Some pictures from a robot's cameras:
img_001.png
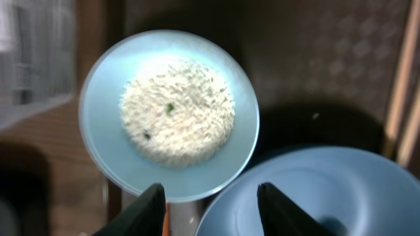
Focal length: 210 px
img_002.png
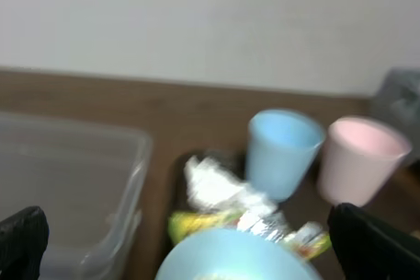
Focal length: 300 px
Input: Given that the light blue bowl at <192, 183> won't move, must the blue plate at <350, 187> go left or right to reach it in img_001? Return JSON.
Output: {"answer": "left"}
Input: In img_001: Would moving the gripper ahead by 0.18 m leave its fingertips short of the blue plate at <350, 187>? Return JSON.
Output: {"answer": false}
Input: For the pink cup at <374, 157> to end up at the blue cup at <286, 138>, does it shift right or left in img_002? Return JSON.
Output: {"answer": "left"}
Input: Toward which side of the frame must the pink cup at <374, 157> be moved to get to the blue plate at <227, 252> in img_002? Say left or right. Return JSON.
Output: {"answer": "left"}
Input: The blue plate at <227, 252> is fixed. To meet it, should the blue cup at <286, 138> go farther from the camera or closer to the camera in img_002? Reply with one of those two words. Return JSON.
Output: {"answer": "closer"}
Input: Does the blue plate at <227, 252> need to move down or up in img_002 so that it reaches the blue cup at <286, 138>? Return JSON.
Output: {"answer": "up"}
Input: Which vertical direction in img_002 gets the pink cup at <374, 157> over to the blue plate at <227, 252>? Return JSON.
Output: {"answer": "down"}
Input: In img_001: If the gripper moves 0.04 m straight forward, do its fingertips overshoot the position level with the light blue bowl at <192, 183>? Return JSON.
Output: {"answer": false}
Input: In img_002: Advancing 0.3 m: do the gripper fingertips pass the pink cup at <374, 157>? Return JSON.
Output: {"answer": true}
